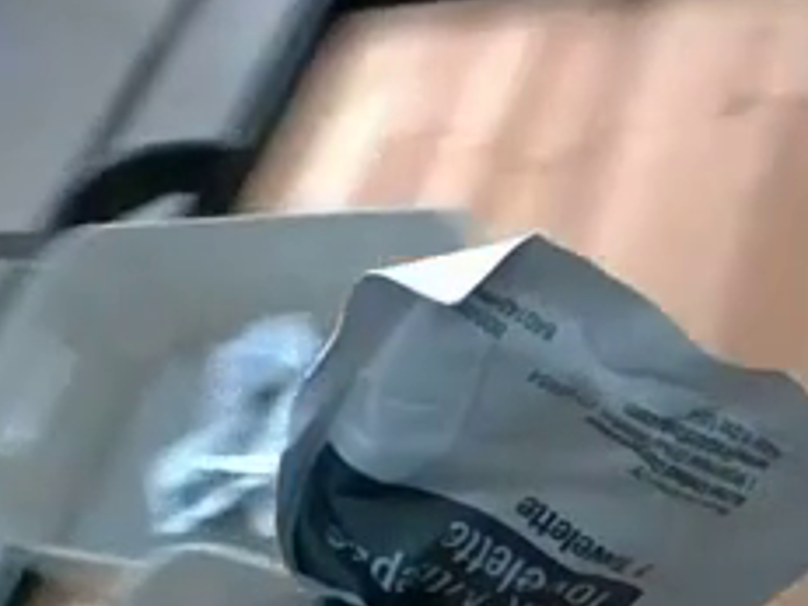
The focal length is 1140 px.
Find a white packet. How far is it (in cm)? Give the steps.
Pixel: (561, 485)
Edges: (326, 353), (764, 603)
Span in pixels = √((764 − 326)² + (603 − 353)²) = 504 px
Actual span ≈ 4.9 cm
Depth = focal length × actual span ÷ span in pixels = 1140 × 4.9 ÷ 504 = 11.1 cm
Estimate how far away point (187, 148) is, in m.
0.547
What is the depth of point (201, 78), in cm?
230.4
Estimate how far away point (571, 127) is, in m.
0.497
